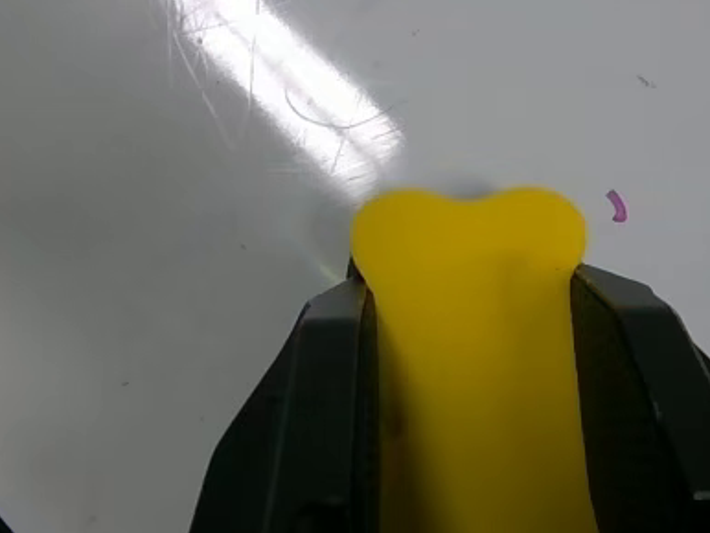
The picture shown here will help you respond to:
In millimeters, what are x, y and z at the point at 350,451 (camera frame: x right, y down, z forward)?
(0, 17, 66)

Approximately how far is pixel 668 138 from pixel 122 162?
0.089 m

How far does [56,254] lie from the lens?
0.374ft

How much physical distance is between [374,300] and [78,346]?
47mm

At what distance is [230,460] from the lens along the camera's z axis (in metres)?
0.068

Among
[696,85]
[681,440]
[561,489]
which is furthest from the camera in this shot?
[696,85]

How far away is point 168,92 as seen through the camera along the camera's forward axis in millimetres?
119

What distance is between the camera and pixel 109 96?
0.390 ft

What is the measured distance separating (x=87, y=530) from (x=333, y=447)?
0.057 metres

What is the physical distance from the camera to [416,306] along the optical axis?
0.095m

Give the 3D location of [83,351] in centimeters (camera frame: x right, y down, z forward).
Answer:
(-4.0, 1.3, 11.1)

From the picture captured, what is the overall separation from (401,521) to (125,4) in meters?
0.092

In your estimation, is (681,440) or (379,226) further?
(379,226)

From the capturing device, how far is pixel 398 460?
91 millimetres

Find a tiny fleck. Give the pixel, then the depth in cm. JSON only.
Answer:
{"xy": [615, 208], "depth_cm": 11.6}

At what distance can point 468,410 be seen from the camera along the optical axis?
93mm

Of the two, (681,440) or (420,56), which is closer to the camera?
(681,440)

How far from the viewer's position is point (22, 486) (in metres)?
0.107
